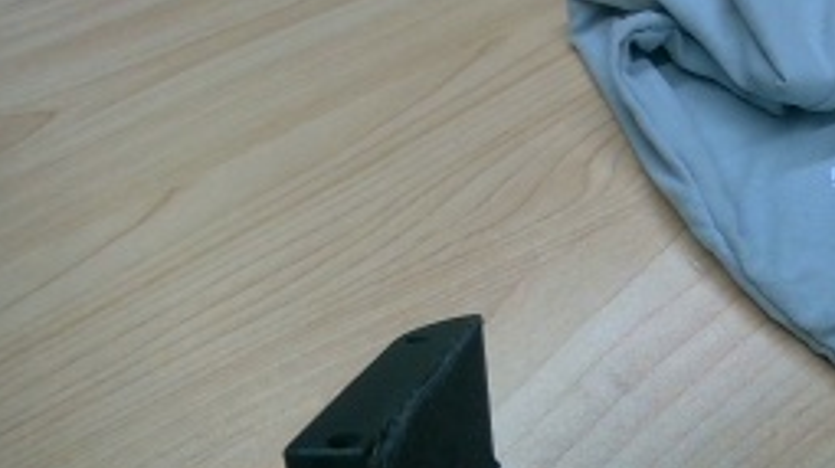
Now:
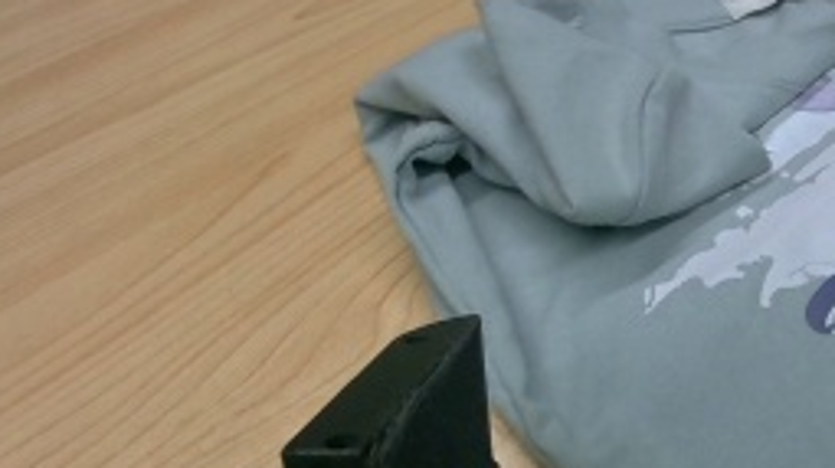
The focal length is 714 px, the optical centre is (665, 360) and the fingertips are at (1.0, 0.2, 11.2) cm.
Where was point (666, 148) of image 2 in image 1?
out of view
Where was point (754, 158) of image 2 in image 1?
out of view
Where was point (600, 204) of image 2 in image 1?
[806, 82]
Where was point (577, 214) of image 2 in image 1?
[787, 88]
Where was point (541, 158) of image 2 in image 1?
[754, 41]
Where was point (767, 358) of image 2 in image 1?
out of view
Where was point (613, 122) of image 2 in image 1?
[817, 17]
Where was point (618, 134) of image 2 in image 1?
[821, 27]
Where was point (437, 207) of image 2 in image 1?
[650, 83]
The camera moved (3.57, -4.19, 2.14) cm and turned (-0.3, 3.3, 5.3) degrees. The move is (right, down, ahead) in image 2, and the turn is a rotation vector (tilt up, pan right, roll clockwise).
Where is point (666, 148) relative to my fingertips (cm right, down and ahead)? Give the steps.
Same point in image 1: out of view, so can't triangulate
Estimated depth ≈ 18.5 cm
Right of the camera = (x − centre x) × depth ÷ focal length = (666 − 665) × 18.5 ÷ 714 = 0.0 cm
Down from the camera = (y − centre y) × depth ÷ focal length = (148 − 360) × 18.5 ÷ 714 = -5.5 cm
From the fingertips = (right, down, depth) − fingertips = (0.0, -5.5, 18.5) − (1.0, 0.2, 11.2) = (-1.0, -5.7, 7.3) cm
Between the fingers? no
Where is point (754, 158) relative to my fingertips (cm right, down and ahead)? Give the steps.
Same point in image 1: out of view, so can't triangulate
Estimated depth ≈ 20.0 cm
Right of the camera = (x − centre x) × depth ÷ focal length = (754 − 665) × 20.0 ÷ 714 = 2.5 cm
Down from the camera = (y − centre y) × depth ÷ focal length = (158 − 360) × 20.0 ÷ 714 = -5.7 cm
From the fingertips = (right, down, depth) − fingertips = (2.5, -5.7, 20.0) − (1.0, 0.2, 11.2) = (1.5, -5.9, 8.8) cm
Between the fingers? no
